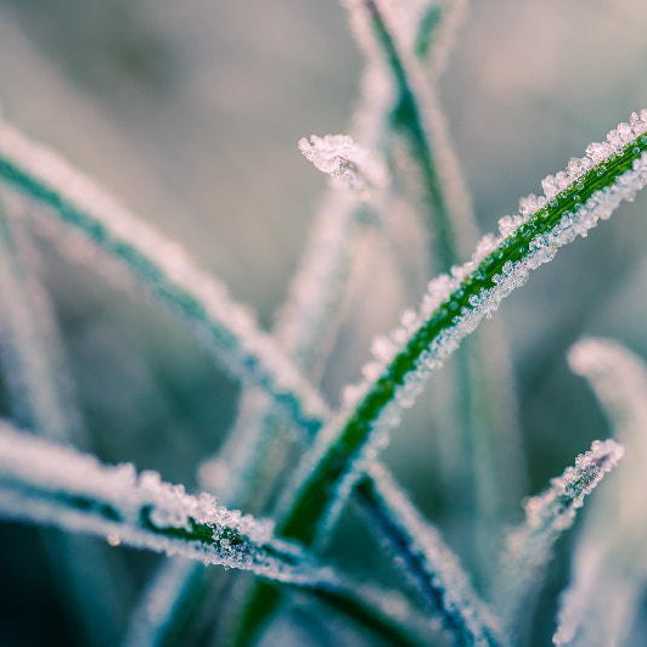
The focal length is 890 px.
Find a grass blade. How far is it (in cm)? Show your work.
Position in the image: (550, 523)
Edge pixels: (496, 605), (607, 439)
Apparent size = sqrt((607 - 496)^2 + (605 - 439)^2) = 200 px
True size ≈ 1.1 cm
Distance = focal length * true size / apparent size = 890 * 1.1 / 200 = 4.9 cm
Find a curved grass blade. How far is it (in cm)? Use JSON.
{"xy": [453, 236], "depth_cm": 6.1}
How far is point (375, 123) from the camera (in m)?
0.060
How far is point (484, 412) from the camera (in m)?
0.064
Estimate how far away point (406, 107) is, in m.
0.057
